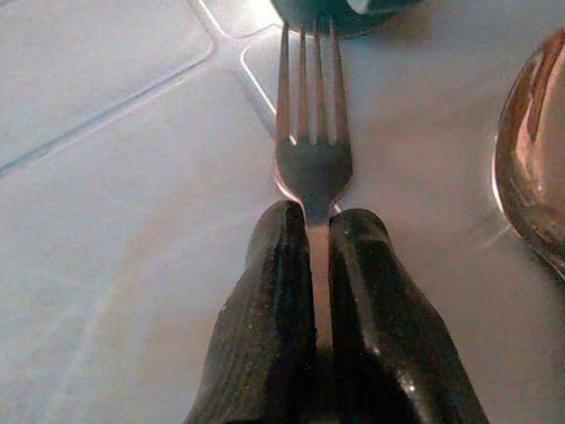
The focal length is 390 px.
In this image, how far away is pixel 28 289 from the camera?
10.4 centimetres

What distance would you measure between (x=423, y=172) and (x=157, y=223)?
78 mm

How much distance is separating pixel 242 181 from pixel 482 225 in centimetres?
6.8

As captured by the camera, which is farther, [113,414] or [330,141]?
[330,141]

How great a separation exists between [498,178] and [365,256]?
0.189ft

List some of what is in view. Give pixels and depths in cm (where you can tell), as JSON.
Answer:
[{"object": "metal fork", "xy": [311, 150], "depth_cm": 11.4}, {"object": "metal spoon", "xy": [548, 171]}]

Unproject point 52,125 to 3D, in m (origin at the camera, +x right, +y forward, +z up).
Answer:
(-0.074, 0.124, 0.028)

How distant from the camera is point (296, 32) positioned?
131mm

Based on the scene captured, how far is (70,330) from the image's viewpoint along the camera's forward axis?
0.327ft

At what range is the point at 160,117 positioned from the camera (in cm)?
12.7

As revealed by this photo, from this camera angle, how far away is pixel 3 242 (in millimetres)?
111

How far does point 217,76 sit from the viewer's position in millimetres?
132

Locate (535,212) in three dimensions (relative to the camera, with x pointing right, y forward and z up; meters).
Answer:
(0.063, 0.097, 0.000)

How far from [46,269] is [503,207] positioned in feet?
0.410

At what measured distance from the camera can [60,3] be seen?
15.2 cm

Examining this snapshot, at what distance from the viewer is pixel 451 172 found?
11.3 cm

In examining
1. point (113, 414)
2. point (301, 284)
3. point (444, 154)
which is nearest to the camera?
point (301, 284)
